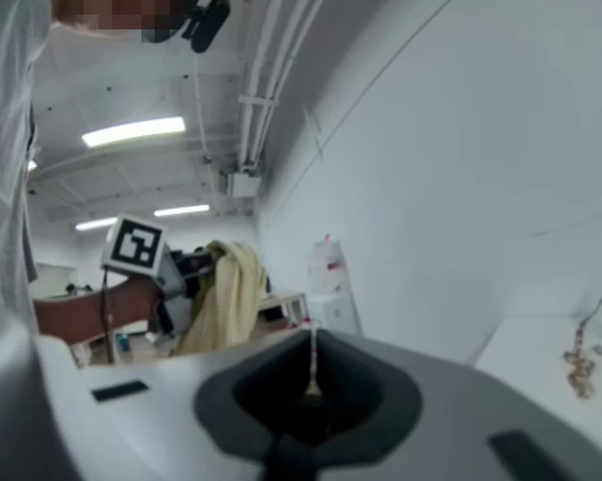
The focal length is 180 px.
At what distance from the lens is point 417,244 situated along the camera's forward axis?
0.862 meters

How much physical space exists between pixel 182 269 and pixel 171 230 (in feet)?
18.684

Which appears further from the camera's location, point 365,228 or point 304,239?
point 304,239

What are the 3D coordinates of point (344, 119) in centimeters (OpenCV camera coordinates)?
(31.9, -91.6, 122.5)

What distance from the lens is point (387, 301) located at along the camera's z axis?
110.3cm

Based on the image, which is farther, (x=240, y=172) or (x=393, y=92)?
(x=240, y=172)

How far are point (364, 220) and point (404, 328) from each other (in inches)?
29.84

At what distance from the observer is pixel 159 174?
3188mm

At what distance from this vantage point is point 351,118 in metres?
1.150

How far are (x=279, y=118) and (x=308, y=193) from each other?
4.958 ft

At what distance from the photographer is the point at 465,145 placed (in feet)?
1.787

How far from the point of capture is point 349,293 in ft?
4.853

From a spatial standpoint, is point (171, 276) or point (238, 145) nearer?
point (171, 276)

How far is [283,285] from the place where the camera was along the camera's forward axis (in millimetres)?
3639

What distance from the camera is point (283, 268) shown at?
3.390 metres

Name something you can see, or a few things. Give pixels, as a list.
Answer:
- garment (222, 293)

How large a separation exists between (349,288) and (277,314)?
3168mm

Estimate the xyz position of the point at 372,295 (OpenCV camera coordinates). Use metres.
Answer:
(0.512, 0.394, 1.236)
